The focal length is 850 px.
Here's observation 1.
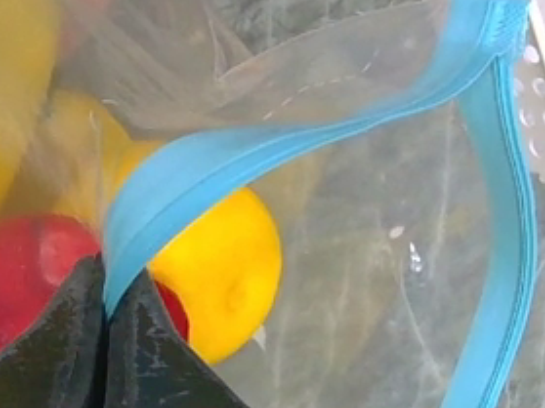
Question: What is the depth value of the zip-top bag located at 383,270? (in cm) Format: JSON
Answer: {"answer_cm": 43.8}

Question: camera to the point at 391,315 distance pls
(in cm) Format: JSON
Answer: {"answer_cm": 44.3}

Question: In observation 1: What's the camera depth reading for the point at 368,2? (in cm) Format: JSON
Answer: {"answer_cm": 41.8}

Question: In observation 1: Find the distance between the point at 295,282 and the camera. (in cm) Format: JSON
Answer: {"answer_cm": 41.8}

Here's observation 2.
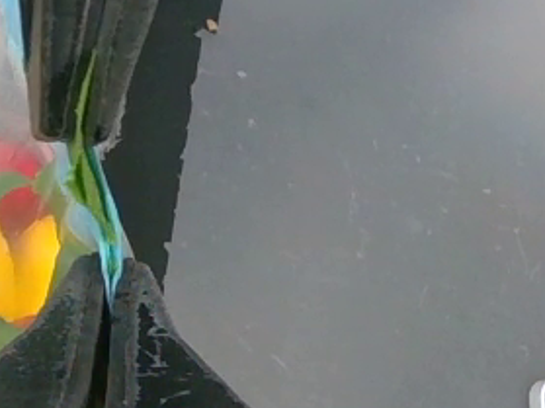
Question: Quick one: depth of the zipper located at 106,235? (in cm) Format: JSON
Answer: {"answer_cm": 14.0}

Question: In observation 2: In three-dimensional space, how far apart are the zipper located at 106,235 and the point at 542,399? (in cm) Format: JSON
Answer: {"answer_cm": 49.8}

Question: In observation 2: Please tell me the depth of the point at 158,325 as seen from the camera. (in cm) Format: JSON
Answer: {"answer_cm": 10.9}

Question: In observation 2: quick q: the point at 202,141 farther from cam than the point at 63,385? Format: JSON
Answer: {"answer": true}

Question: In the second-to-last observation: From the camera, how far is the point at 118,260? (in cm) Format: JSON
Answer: {"answer_cm": 12.6}

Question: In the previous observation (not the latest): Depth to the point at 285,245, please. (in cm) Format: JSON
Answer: {"answer_cm": 41.3}

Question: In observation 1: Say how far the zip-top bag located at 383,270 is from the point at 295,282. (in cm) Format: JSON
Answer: {"answer_cm": 4.9}

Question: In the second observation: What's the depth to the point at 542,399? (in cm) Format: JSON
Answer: {"answer_cm": 58.0}

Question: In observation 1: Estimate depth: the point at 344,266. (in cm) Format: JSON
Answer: {"answer_cm": 42.9}

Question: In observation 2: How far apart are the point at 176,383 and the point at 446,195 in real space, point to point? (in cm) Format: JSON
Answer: {"answer_cm": 52.8}

